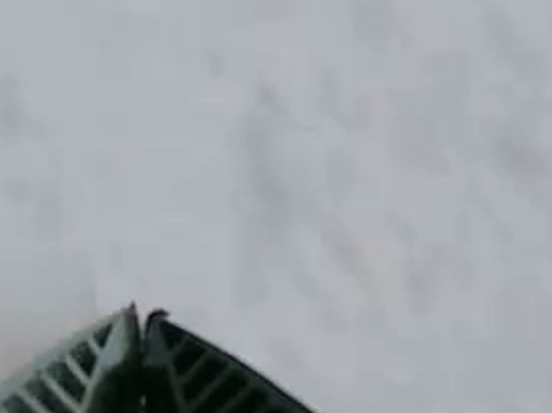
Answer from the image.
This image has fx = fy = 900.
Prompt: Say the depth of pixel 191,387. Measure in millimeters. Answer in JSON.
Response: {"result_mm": 113}

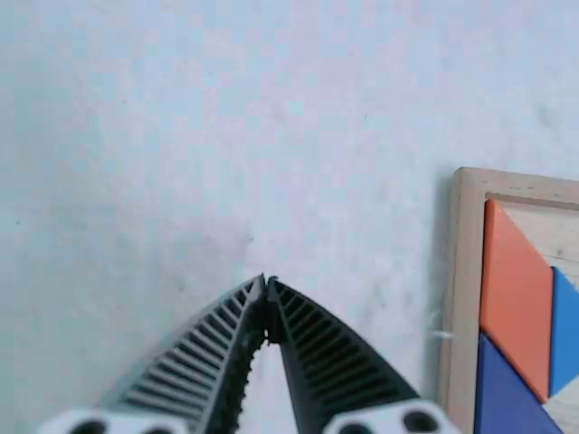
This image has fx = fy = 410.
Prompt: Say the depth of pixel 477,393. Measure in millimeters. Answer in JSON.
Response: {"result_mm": 145}

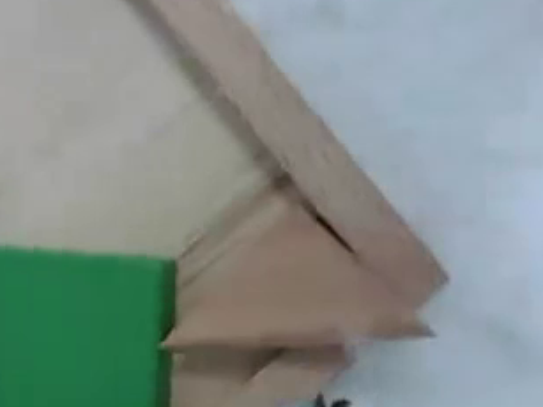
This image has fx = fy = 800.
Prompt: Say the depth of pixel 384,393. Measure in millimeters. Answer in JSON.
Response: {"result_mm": 147}

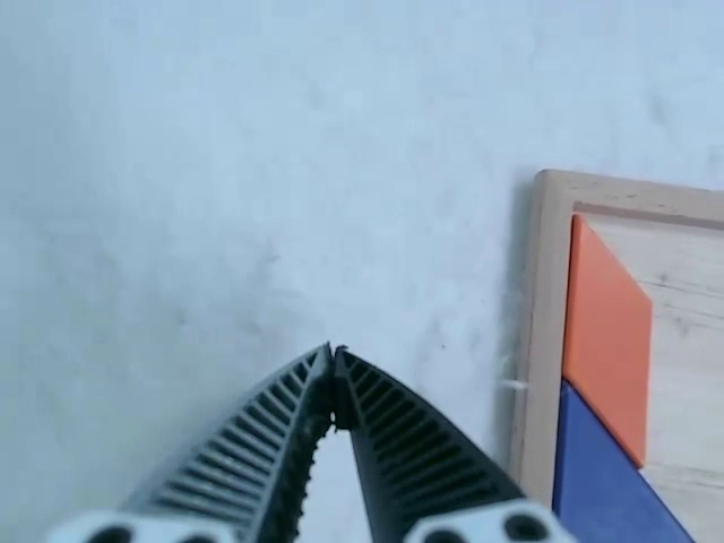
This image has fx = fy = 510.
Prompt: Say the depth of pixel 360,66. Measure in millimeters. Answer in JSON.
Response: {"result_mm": 165}

